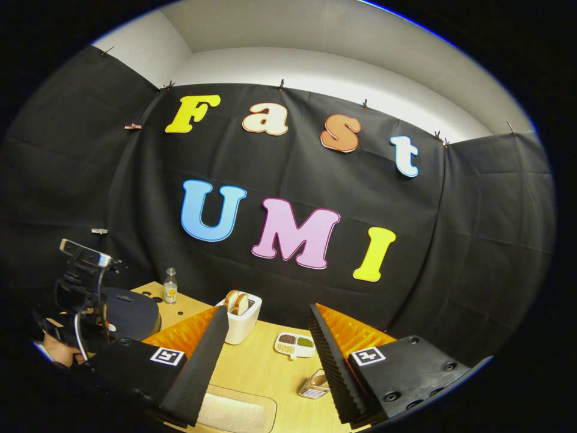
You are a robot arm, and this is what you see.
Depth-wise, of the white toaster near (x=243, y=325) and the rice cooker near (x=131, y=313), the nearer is the rice cooker.
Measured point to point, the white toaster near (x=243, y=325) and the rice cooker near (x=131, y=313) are 14 inches apart.
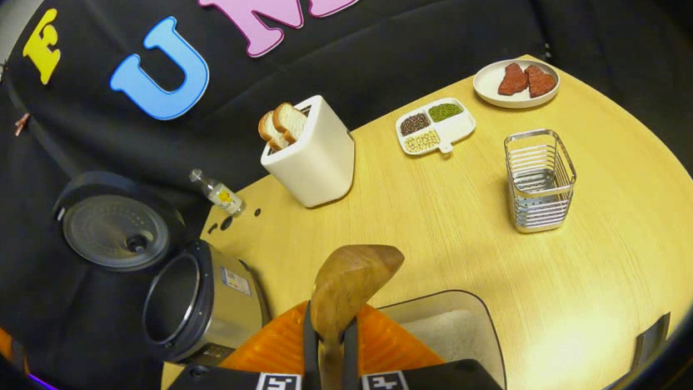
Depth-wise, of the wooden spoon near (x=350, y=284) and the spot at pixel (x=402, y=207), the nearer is the wooden spoon near (x=350, y=284).
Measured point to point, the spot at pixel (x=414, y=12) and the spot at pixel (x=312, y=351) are 33 inches apart.
